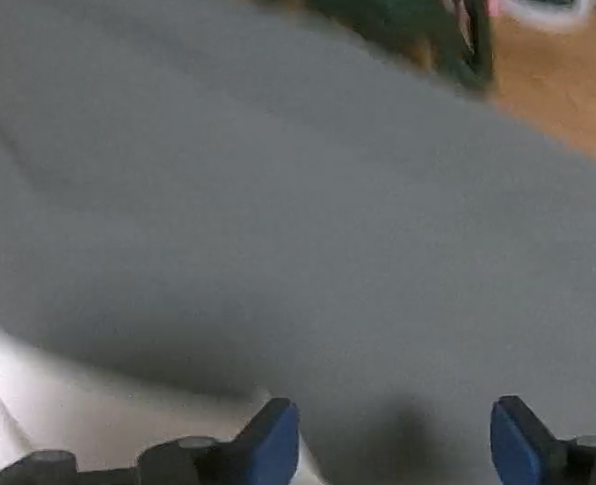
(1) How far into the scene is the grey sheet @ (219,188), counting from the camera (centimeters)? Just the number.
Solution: 25.5
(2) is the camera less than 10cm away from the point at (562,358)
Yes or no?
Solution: no
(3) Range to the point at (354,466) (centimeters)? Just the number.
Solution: 19.5
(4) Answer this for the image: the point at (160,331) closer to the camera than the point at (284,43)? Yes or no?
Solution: yes
